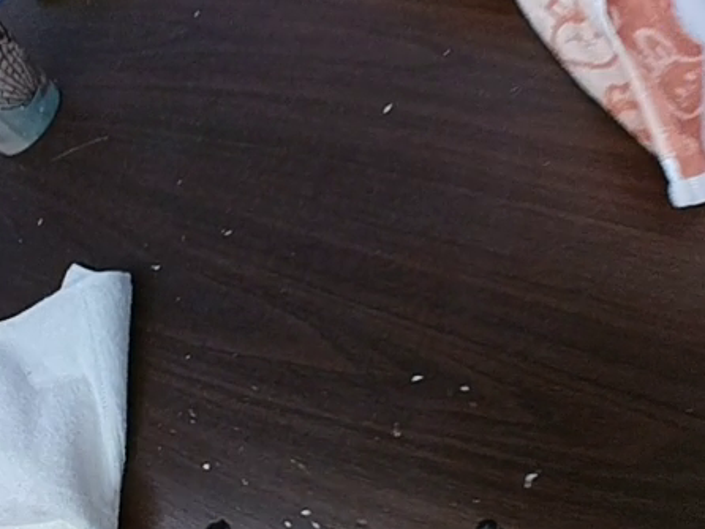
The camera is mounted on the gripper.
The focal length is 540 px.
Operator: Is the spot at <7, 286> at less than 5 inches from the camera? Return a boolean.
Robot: False
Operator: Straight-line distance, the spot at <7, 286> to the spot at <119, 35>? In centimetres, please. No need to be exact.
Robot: 23
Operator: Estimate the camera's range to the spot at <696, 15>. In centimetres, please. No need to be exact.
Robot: 14
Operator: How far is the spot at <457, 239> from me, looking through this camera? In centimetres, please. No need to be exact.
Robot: 25
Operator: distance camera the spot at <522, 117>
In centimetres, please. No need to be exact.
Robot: 27
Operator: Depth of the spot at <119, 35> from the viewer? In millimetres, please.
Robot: 400
